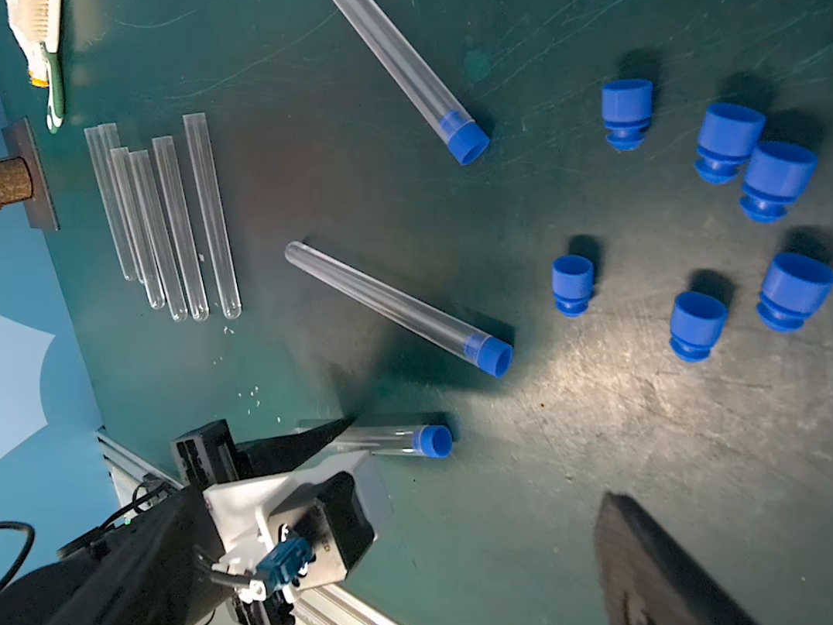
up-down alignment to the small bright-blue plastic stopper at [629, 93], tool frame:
5.2 cm up
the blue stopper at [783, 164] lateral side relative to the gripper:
Right
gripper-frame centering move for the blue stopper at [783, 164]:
11.1 cm right, 4.0 cm up
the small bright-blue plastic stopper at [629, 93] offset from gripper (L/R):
7.8 cm right
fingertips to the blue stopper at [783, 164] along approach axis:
7.8 cm
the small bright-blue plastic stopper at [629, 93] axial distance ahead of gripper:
11.0 cm
